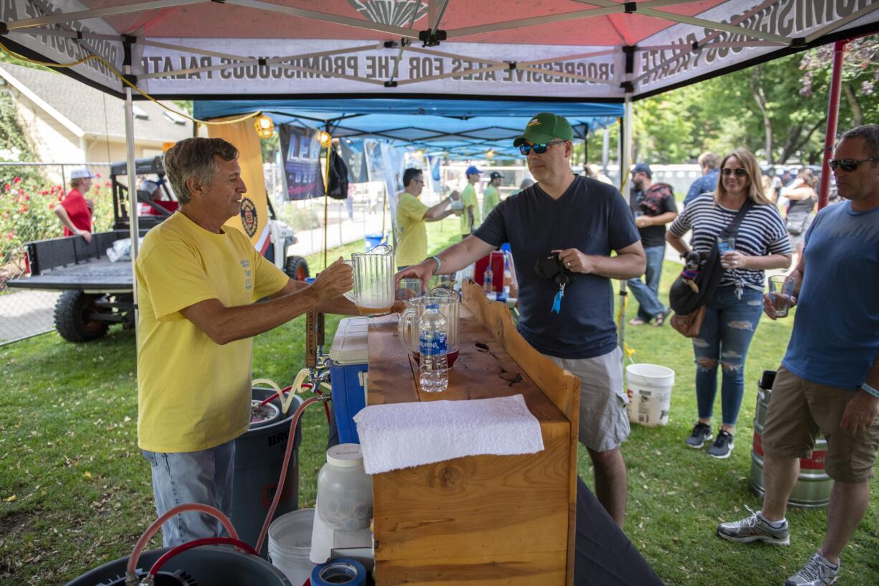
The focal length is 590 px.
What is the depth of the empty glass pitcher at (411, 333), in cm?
179.9
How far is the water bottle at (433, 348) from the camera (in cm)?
159.0
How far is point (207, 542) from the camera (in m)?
1.243
